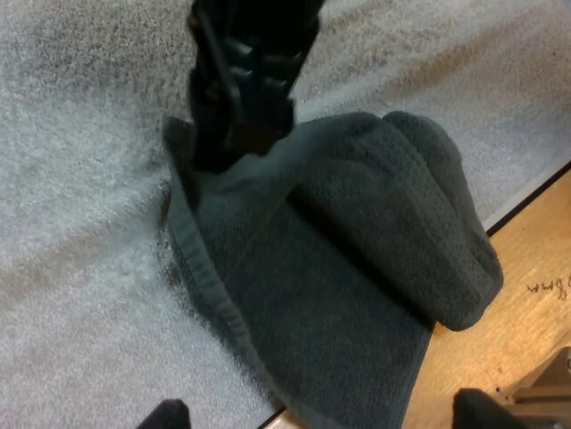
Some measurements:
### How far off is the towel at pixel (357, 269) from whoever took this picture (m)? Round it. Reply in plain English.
The distance from the camera to the towel at pixel (357, 269) comes out to 0.35 metres.

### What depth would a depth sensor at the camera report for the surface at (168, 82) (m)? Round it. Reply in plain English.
Measured from the camera, the surface at (168, 82) is 0.35 metres away.

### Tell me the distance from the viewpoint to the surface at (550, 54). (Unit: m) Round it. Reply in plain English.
The camera is separated from the surface at (550, 54) by 0.47 metres.

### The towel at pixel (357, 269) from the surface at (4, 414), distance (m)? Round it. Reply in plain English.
Measured in 3D, the distance from the towel at pixel (357, 269) to the surface at (4, 414) is 0.21 metres.

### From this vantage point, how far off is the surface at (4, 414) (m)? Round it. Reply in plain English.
The distance between the lens and the surface at (4, 414) is 0.27 metres.

